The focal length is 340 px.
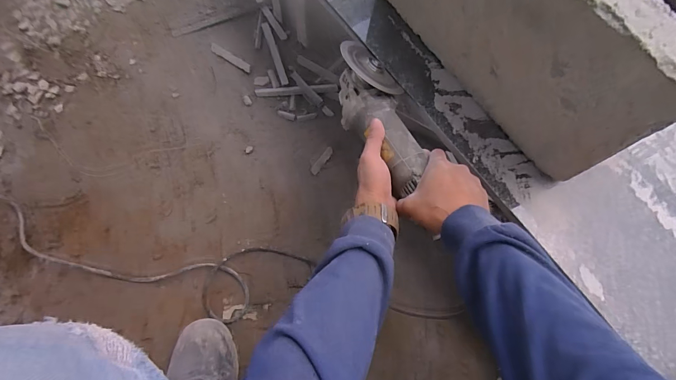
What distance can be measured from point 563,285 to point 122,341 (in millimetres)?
335

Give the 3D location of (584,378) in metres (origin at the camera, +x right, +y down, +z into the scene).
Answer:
(0.162, 0.124, 0.223)

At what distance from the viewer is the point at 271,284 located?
0.633m

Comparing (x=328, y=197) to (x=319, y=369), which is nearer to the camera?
(x=319, y=369)

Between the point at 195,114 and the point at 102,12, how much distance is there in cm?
38.9

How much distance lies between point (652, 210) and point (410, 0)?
0.418 m

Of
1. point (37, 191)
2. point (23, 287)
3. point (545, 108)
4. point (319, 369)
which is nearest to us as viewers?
point (319, 369)

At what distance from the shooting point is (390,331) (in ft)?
1.995

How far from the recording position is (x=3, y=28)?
77.2 cm

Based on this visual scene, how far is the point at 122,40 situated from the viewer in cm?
79.4

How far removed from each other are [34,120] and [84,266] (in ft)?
1.163

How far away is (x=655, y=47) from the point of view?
0.883 ft

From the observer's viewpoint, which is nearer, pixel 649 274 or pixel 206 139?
pixel 649 274

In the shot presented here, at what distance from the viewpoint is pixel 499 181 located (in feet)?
1.425

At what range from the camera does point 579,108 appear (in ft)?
1.136

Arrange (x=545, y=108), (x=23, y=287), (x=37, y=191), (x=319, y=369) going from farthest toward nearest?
(x=37, y=191) > (x=23, y=287) > (x=545, y=108) > (x=319, y=369)

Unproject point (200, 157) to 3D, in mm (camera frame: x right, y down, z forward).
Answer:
(-282, -67, 699)

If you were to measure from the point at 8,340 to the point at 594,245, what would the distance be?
534mm

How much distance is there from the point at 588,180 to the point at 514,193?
10.4 centimetres

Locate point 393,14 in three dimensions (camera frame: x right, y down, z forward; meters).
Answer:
(0.084, -0.266, 0.515)

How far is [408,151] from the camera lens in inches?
16.78

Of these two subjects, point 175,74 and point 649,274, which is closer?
point 649,274

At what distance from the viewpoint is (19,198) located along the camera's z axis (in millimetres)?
671
